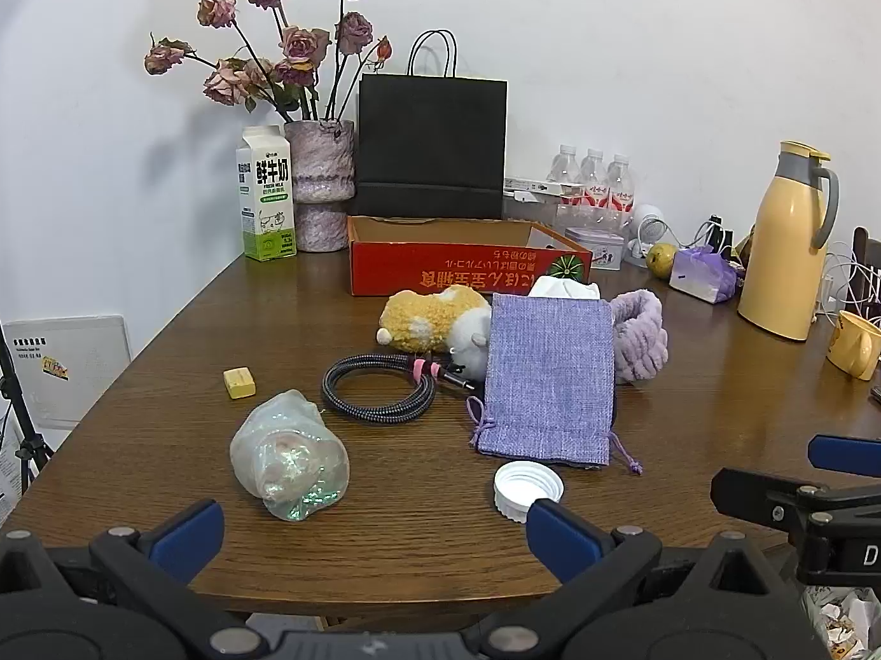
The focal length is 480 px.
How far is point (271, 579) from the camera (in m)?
0.223
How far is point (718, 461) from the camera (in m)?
0.297
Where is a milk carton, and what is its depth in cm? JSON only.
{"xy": [263, 158], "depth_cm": 70.4}
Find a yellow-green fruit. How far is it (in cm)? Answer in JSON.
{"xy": [662, 255], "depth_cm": 74.6}
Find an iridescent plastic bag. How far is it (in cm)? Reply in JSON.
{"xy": [287, 460], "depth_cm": 23.8}
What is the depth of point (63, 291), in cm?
97.8
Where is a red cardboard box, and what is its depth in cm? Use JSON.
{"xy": [394, 255], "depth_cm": 57.5}
